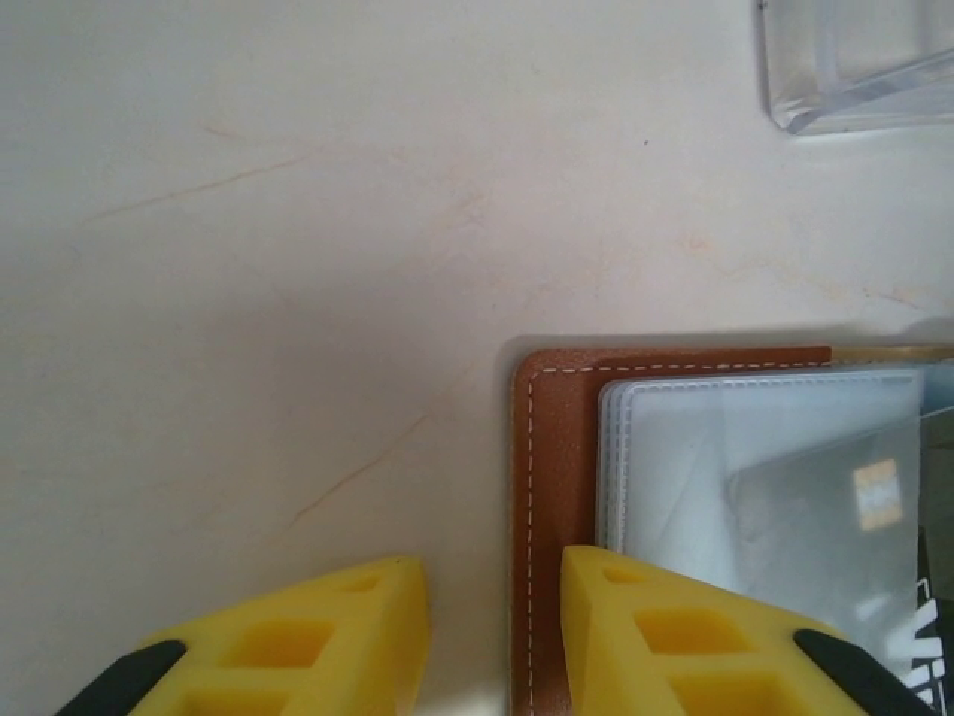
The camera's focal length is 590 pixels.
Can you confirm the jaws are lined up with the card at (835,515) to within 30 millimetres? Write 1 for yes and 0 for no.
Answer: 0
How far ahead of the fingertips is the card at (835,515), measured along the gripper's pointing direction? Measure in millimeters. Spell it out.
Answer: nine millimetres
